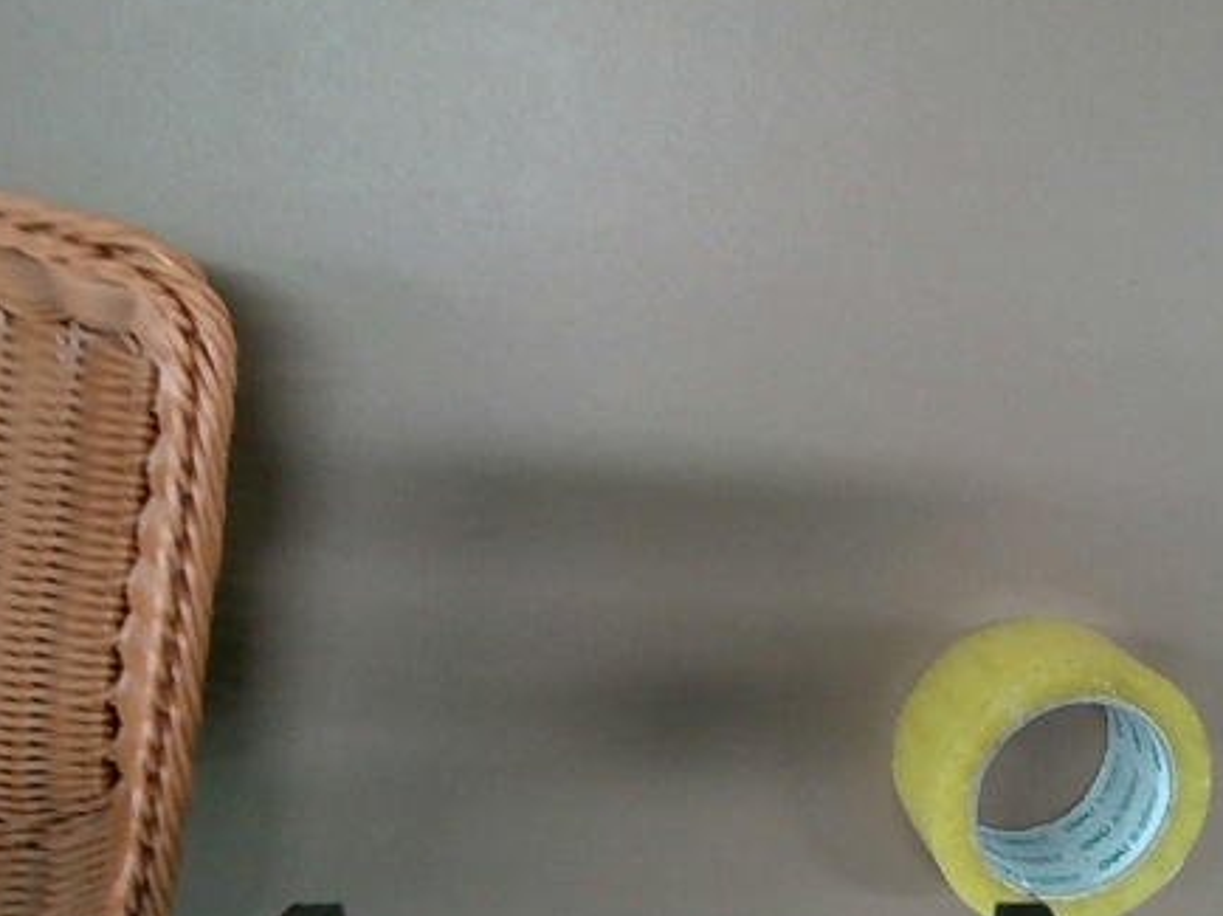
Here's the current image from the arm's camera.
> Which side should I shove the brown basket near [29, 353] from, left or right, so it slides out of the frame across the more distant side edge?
left
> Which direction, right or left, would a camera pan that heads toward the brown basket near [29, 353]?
left
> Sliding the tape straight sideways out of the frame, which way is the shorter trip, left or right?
right
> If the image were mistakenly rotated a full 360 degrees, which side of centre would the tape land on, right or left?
right
